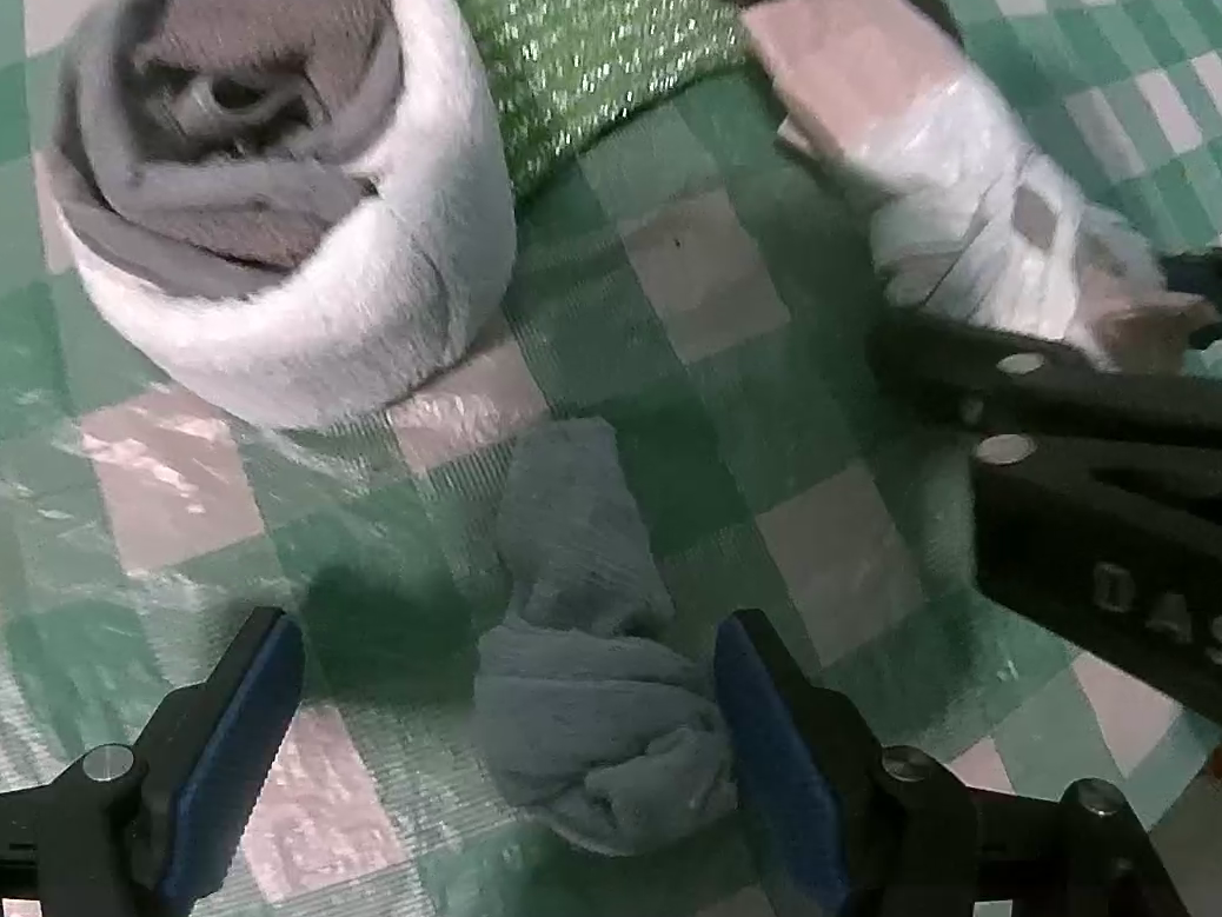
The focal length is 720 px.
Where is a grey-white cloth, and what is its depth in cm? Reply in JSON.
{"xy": [603, 736], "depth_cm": 9.8}
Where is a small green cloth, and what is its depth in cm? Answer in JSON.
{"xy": [583, 19], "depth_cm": 14.9}
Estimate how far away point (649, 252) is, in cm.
15.1
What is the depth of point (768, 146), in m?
0.158
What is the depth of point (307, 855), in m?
0.117
